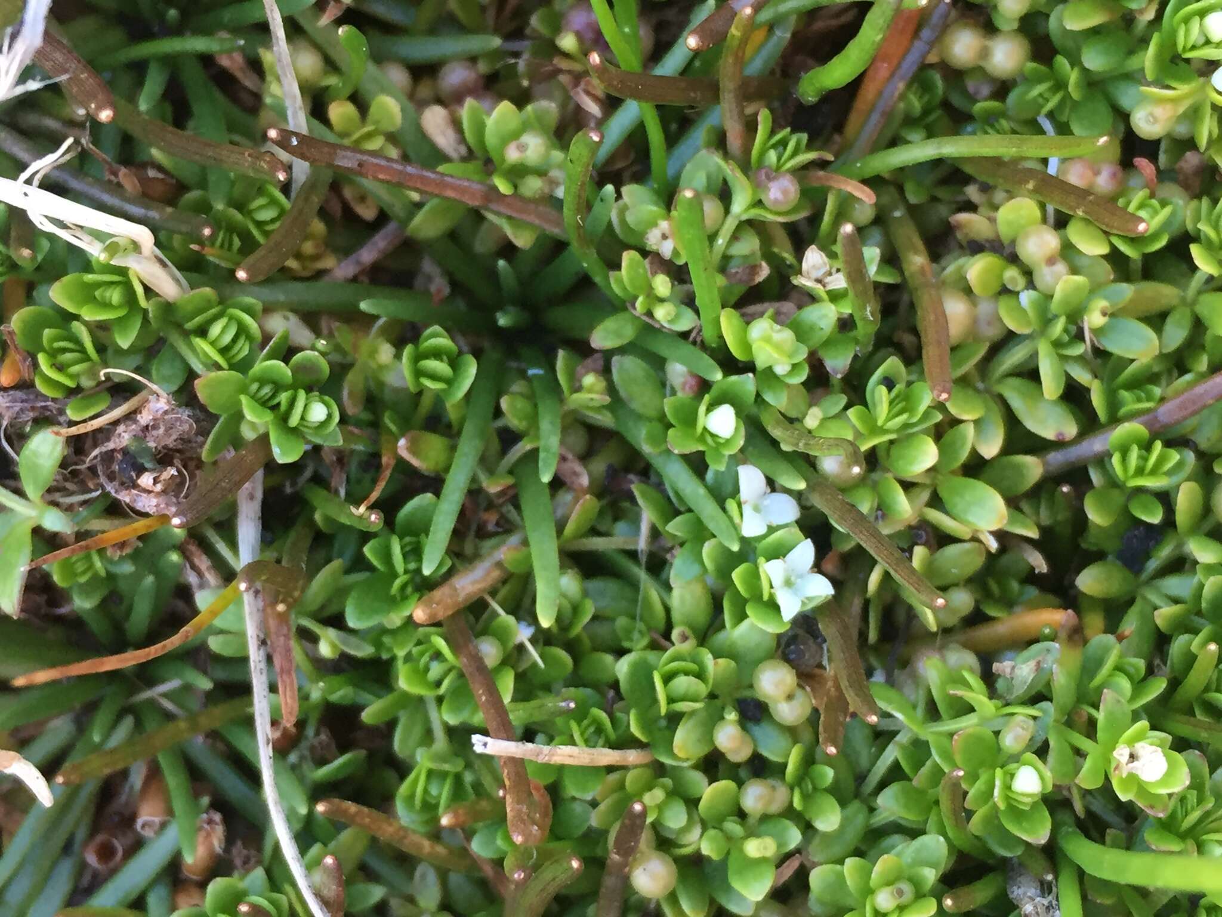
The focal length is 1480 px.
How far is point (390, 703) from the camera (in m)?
0.106
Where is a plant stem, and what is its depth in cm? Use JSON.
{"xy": [971, 149], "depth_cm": 10.2}
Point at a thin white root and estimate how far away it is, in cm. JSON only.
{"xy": [561, 752], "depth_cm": 10.3}
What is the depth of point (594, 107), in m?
0.110
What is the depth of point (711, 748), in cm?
10.5
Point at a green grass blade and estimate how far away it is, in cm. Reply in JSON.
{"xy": [463, 456], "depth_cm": 10.5}
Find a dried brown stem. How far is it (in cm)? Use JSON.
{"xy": [417, 180], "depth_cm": 10.4}
